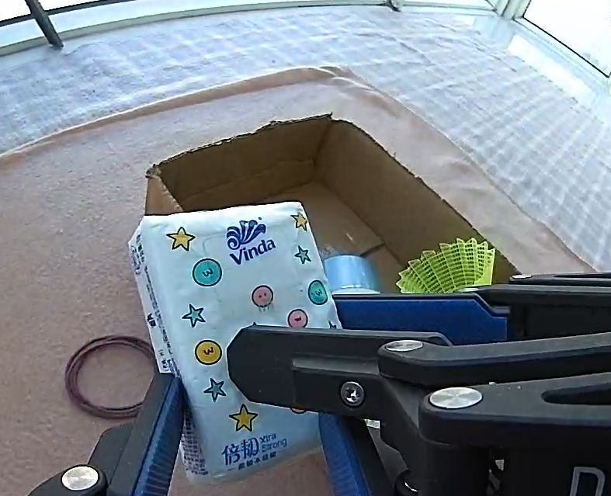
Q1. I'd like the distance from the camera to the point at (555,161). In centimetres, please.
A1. 62.6cm

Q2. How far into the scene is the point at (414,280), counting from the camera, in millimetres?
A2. 296mm

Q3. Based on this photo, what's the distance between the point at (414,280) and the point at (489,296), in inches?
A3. 6.6in

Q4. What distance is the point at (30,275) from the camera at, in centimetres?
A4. 25.5cm

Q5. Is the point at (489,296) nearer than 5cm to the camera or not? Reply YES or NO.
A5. NO

